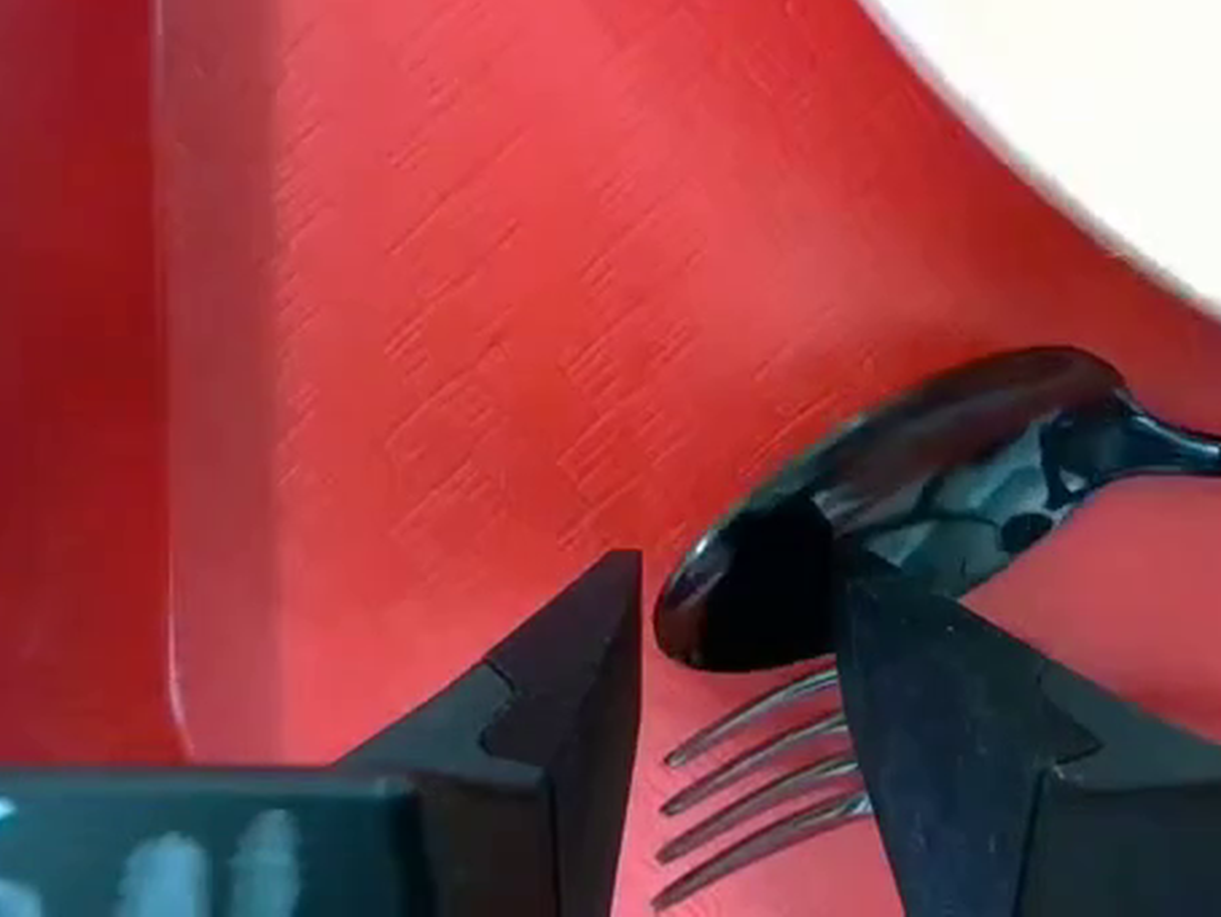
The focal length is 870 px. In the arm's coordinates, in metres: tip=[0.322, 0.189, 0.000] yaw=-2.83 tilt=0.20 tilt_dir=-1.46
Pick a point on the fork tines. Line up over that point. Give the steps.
Fork tines: pixel (740, 767)
Where the gripper would land: (750, 592)
Offset right in the picture ≈ -0.001 m
Offset up in the picture ≈ -0.025 m
Picture right, in the arm's axes = (cos(yaw), sin(yaw)) = (cos(-2.83), sin(-2.83)) = (-0.952, -0.307)
Picture up, in the arm's axes = (-sin(yaw), cos(yaw)) = (0.307, -0.952)
Move = offset right × picture right + offset up × picture up = -0.001 × (-0.952, -0.307) + (-0.025) × (0.307, -0.952) = (-0.007, 0.024) m
New position = tip + move = (0.322, 0.189) + (-0.007, 0.024) = (0.315, 0.213) m
Length of the move = √((-0.007)² + 0.024²) = 0.025 m
Lined up before moving (within 0.02 m)? 0.025 ≥ 0.02, so no
